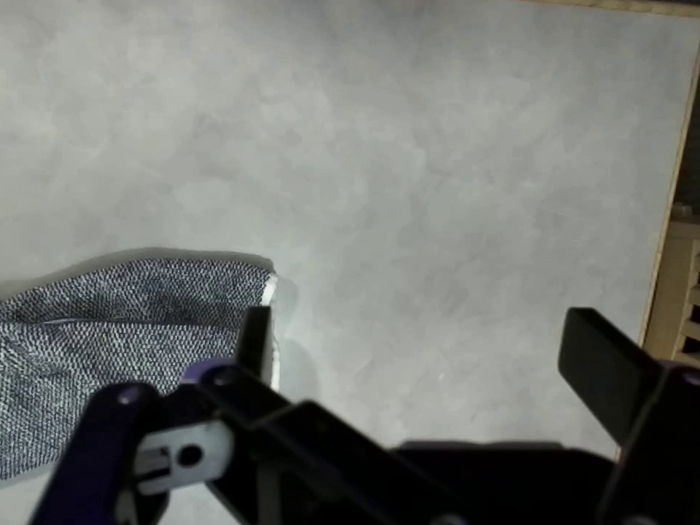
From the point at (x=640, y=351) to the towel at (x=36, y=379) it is 388 millimetres.
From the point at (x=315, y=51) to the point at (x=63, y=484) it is 375 millimetres.
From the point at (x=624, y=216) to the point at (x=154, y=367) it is 452 millimetres.
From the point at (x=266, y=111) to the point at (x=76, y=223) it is 163 millimetres.
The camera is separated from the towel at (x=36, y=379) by 376 millimetres.
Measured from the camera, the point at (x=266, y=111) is 403 millimetres away.
